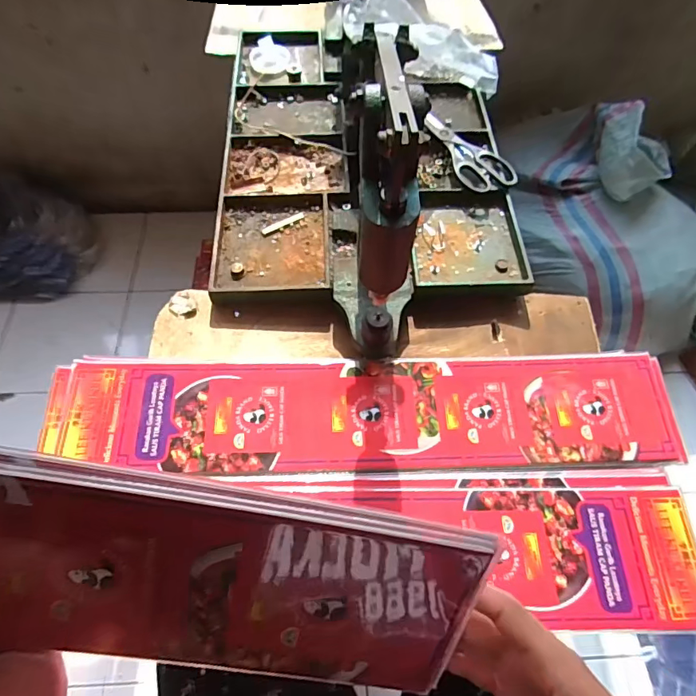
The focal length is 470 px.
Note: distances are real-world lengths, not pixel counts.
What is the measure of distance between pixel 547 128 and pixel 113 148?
1349 millimetres

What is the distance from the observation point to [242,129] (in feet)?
2.188

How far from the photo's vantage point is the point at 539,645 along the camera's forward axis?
26.5 centimetres

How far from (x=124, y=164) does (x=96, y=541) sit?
5.649 ft

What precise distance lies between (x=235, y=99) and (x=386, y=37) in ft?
1.233

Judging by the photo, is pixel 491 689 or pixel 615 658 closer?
pixel 491 689

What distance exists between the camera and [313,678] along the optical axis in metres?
0.254

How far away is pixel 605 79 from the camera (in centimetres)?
130.9

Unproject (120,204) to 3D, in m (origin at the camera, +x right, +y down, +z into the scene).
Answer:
(-0.807, -0.509, 1.680)

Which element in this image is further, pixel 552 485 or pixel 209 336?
pixel 209 336

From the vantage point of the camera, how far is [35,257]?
1.438 meters

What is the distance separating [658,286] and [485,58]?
0.747m

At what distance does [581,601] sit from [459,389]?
20.4 cm

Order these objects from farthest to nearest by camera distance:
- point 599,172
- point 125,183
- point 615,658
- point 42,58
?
point 125,183 > point 42,58 > point 599,172 > point 615,658

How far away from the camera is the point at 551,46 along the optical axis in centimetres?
123.9

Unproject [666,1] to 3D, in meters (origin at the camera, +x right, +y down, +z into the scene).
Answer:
(0.784, -0.854, 1.165)

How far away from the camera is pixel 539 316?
21.16 inches

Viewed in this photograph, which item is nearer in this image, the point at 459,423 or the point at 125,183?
the point at 459,423

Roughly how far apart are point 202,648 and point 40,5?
1.519 m

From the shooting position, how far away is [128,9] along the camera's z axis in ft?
3.747

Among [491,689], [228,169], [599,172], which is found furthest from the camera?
[599,172]

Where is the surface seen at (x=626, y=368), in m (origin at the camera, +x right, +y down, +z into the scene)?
(0.287, 0.021, 0.487)

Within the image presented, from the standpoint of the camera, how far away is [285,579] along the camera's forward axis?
0.224 m
